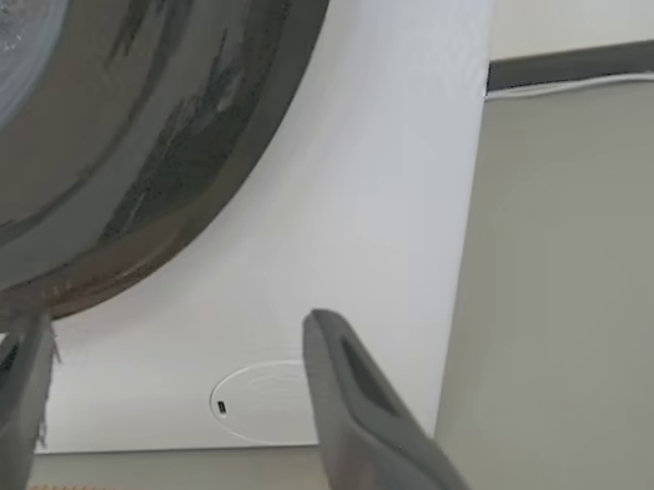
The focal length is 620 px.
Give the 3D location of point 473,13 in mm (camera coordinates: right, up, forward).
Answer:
(58, 94, 265)

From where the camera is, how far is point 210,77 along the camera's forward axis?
218 millimetres

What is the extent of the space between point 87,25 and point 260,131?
78mm

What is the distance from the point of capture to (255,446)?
19.59 inches

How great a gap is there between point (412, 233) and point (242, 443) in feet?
0.779

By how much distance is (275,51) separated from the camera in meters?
0.217

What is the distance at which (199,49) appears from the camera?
21.0 cm

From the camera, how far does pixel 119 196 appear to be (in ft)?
0.803

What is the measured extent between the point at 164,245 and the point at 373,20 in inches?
5.20

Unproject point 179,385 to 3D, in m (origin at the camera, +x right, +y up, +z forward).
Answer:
(-0.103, -0.101, 0.423)

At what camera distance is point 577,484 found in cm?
48.9

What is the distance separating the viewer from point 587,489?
487 millimetres

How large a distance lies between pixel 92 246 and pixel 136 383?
0.604ft

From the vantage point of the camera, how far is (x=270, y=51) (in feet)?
0.710

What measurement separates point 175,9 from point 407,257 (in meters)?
0.206

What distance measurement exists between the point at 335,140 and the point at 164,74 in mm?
101

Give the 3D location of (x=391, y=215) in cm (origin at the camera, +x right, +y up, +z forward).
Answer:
(3.2, 1.5, 33.7)

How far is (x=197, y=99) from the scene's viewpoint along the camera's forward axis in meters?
0.222
